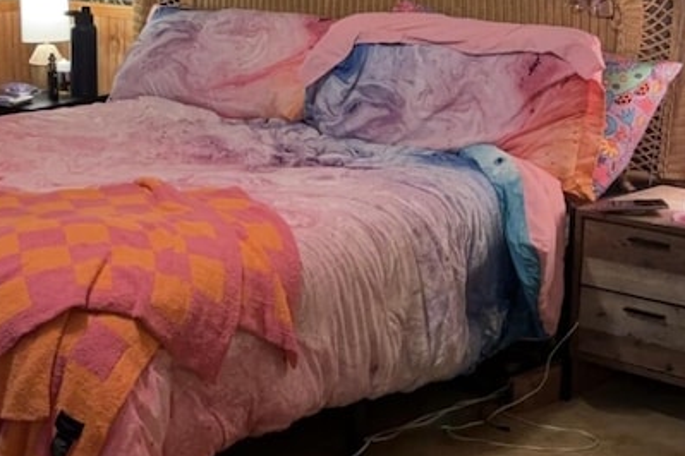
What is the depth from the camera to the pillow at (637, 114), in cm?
395.9
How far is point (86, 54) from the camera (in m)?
5.320
